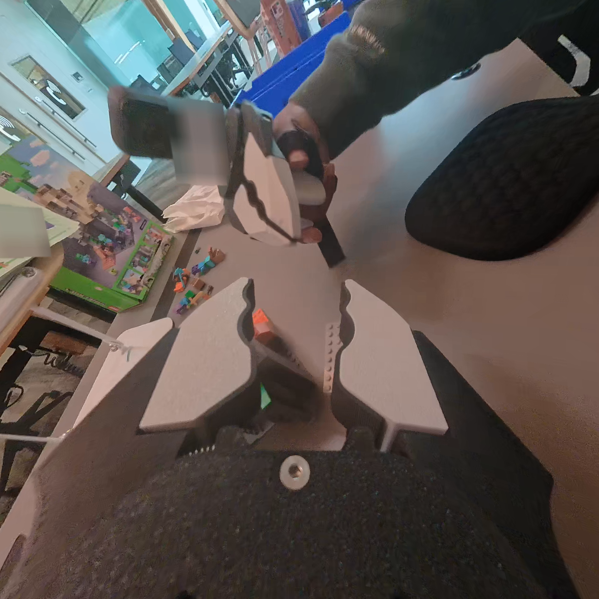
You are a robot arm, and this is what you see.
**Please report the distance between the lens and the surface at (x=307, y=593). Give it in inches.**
That's 1.4 in.

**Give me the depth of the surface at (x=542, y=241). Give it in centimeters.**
Roughly 19.2 cm.

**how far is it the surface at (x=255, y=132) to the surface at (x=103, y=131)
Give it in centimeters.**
Around 634.2 cm, point to point.

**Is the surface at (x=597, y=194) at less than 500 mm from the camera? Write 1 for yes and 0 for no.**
1

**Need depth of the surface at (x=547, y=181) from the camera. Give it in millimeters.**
200 mm or so.

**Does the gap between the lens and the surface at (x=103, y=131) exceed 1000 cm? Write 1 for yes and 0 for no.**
0

